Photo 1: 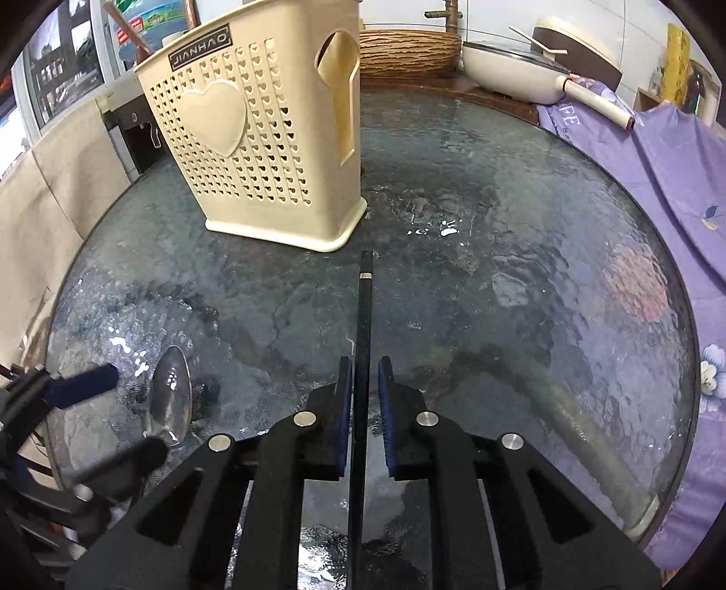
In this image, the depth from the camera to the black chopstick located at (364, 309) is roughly 0.15 m.
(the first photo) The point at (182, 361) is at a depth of 0.12 m.
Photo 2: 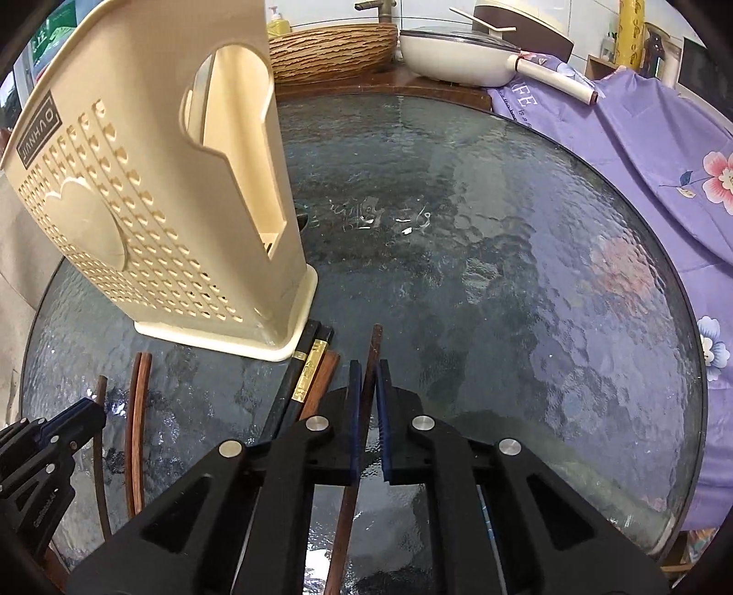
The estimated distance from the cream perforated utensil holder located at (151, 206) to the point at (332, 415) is 0.08 m.
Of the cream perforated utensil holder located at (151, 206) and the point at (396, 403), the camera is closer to the cream perforated utensil holder located at (151, 206).
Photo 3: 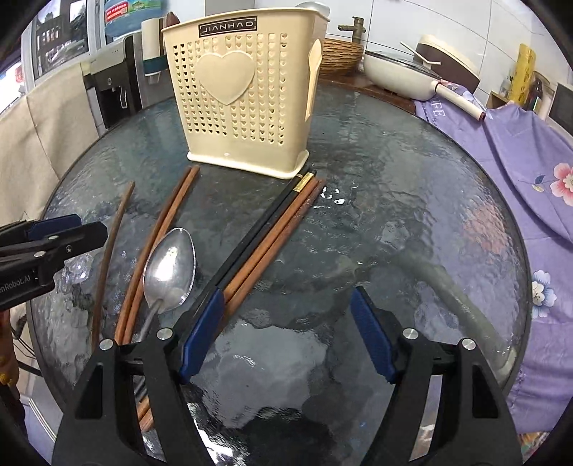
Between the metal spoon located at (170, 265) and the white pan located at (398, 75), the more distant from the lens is the white pan.
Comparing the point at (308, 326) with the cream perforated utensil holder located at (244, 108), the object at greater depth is the cream perforated utensil holder located at (244, 108).
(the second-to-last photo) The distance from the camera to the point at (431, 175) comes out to 0.24 m.
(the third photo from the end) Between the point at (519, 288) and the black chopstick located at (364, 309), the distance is 0.10 m.
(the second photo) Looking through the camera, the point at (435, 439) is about 0.07 m away.
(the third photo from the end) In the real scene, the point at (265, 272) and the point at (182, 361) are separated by 0.08 m, point to point.
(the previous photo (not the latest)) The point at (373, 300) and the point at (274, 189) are 0.08 m apart.
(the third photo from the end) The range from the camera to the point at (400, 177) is 0.24 m.
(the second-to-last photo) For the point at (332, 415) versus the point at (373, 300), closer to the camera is the point at (332, 415).
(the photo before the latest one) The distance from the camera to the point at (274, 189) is 0.10 m.
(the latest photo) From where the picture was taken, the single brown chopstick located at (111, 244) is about 0.15 m away.
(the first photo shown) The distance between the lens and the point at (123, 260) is 0.21 m.
